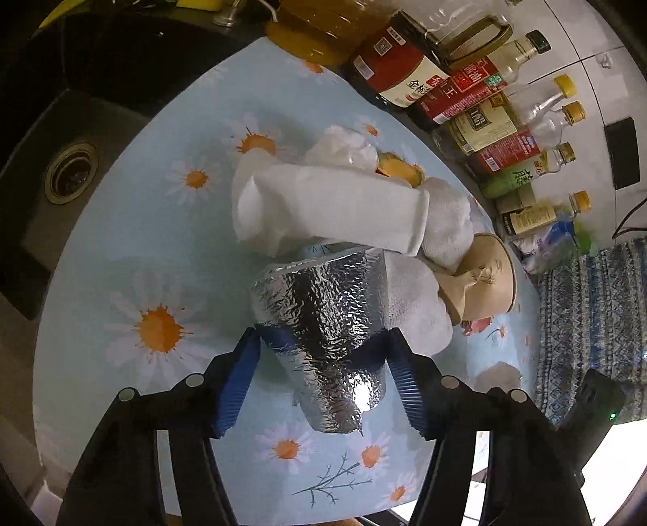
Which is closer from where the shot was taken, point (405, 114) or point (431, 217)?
point (431, 217)

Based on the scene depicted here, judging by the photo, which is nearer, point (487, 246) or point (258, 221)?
point (258, 221)

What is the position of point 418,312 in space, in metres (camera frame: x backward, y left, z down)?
(-0.148, -0.059, 0.026)

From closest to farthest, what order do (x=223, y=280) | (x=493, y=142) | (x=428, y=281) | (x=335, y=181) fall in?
(x=335, y=181)
(x=223, y=280)
(x=428, y=281)
(x=493, y=142)

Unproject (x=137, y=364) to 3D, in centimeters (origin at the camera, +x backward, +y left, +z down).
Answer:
(-9.6, 9.7, 4.9)

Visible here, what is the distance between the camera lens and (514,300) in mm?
176

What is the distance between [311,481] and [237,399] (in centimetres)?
11.3

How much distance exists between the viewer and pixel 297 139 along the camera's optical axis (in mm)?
178

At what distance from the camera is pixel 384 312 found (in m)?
0.109

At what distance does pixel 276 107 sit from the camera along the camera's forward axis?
6.84 inches

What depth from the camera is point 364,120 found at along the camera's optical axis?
231mm

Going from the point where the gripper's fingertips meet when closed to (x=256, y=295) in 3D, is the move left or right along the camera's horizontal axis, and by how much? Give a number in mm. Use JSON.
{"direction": "left", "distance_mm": 27}

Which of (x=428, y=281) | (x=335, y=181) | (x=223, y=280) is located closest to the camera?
(x=335, y=181)

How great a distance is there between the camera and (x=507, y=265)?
17.2 centimetres

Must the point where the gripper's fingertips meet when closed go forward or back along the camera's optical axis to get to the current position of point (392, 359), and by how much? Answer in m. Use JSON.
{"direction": "back", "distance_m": 0.027}

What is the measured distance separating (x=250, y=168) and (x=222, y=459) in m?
0.156

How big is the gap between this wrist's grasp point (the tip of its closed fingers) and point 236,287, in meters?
0.056

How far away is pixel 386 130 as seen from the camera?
0.248 metres

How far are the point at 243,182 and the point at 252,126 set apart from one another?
0.096 meters

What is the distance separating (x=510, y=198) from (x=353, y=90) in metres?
0.348

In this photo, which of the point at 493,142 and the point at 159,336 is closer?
the point at 159,336

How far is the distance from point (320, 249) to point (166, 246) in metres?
0.086

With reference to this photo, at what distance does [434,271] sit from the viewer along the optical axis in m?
0.185

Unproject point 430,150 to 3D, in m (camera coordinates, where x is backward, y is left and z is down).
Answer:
(-0.296, -0.147, -0.167)

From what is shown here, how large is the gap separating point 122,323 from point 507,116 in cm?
41.7

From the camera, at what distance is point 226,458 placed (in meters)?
0.107

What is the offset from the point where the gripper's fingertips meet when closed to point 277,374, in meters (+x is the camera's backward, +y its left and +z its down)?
(-0.006, 0.027, 0.026)
